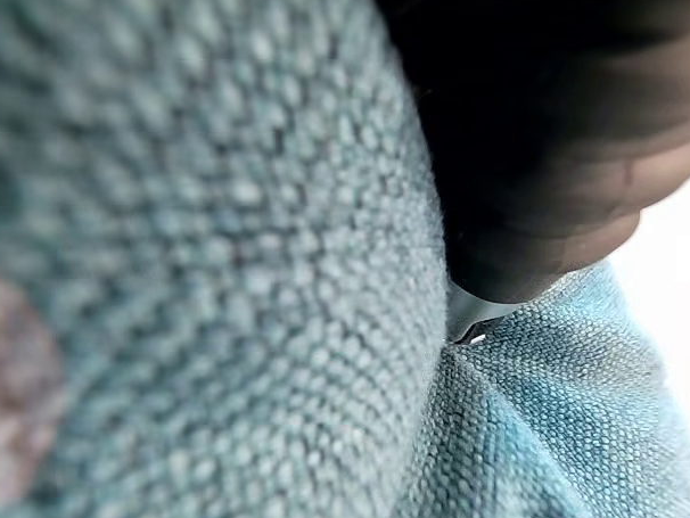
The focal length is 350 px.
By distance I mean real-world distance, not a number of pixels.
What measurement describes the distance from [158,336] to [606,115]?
2.38 inches

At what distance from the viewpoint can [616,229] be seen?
0.061m

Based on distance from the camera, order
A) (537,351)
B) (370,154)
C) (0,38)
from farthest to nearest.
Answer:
(537,351)
(370,154)
(0,38)

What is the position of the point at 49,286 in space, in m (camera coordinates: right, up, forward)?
(-0.029, -0.003, 0.036)

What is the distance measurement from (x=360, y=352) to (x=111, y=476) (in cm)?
3.4

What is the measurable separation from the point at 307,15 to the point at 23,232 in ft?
0.125

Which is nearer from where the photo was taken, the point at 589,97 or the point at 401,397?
the point at 589,97

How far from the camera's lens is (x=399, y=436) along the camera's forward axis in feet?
0.217

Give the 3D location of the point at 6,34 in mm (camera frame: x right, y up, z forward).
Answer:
(-30, 20, 33)

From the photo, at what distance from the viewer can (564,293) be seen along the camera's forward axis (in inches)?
3.88

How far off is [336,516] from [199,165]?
0.184 ft

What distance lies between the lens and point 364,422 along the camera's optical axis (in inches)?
2.31

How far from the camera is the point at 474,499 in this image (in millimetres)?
67

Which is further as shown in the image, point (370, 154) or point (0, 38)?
point (370, 154)

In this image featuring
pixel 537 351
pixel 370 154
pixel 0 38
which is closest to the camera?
pixel 0 38

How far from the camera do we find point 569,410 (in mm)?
81

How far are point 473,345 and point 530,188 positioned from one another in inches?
1.87

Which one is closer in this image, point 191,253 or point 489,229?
point 191,253

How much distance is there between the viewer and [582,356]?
9.1 centimetres

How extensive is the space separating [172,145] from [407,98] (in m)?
0.035

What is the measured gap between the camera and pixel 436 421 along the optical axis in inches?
2.86

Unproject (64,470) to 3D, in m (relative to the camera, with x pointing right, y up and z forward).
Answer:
(-0.029, -0.022, 0.036)

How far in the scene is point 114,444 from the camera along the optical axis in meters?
0.038
